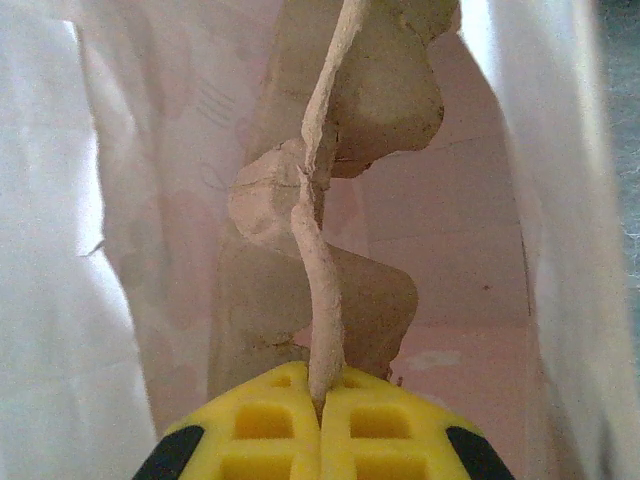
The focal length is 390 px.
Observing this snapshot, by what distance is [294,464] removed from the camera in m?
0.055

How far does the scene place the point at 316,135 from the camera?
94 mm

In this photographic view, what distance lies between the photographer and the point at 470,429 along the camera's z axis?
0.063 m

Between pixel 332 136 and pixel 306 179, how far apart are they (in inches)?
0.52

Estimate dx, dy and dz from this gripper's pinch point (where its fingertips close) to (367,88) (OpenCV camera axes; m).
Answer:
(0.011, -0.075, 0.012)

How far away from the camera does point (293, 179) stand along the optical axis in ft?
0.353

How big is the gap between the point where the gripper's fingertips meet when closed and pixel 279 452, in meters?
0.036

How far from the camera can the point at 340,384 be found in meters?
0.079

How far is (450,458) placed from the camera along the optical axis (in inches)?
2.19

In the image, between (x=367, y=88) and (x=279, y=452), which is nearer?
(x=279, y=452)

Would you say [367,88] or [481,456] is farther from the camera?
[367,88]

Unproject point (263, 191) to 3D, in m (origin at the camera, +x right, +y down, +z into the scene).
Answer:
(-0.017, -0.013, 0.111)

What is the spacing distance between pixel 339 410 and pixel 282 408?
1.1cm

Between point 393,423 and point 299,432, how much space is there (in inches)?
0.73

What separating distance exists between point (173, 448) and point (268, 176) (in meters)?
0.072

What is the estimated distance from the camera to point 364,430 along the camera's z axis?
2.81 inches

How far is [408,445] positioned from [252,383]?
34 mm

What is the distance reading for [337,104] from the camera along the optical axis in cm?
9.9

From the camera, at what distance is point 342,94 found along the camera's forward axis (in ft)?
0.324

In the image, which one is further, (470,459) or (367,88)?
(367,88)

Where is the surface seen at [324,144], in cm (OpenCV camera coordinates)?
(0.0, -2.3, 9.7)

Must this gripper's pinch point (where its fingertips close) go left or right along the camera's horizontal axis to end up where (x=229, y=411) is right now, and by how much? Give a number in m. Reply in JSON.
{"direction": "left", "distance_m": 0.017}

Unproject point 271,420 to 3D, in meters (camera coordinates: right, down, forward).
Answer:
(-0.010, 0.034, 0.072)
